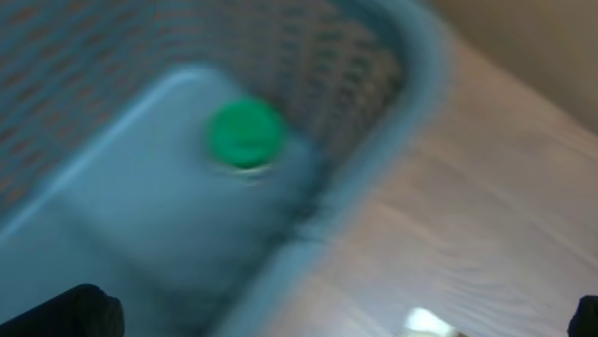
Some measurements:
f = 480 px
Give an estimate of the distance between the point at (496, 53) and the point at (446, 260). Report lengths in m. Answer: 0.302 m.
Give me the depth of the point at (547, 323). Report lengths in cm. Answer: 52.1 cm.
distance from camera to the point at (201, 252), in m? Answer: 0.496 m.
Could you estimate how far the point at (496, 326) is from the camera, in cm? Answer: 51.7 cm.
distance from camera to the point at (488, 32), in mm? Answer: 638 mm.
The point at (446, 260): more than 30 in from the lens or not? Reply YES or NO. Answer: NO.
